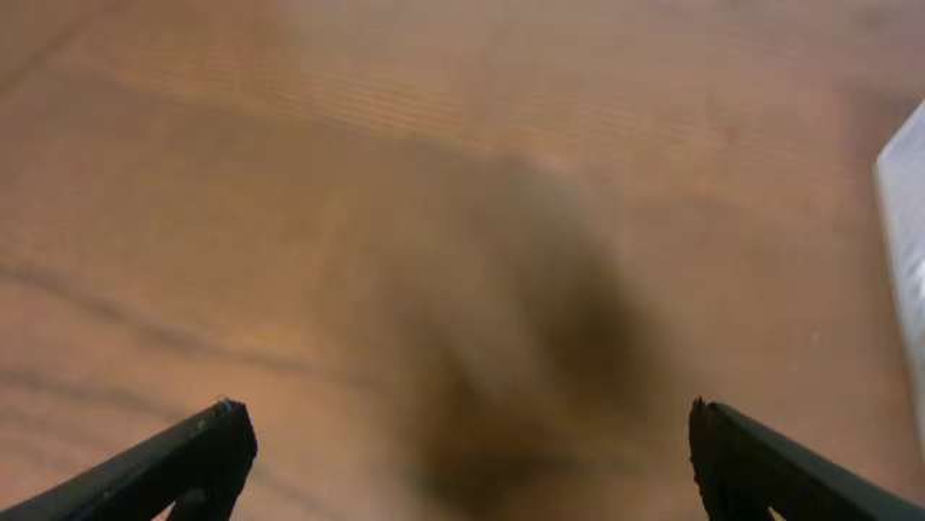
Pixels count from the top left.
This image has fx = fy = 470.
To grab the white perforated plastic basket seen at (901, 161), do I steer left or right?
right
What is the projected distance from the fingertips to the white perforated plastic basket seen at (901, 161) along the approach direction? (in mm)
230
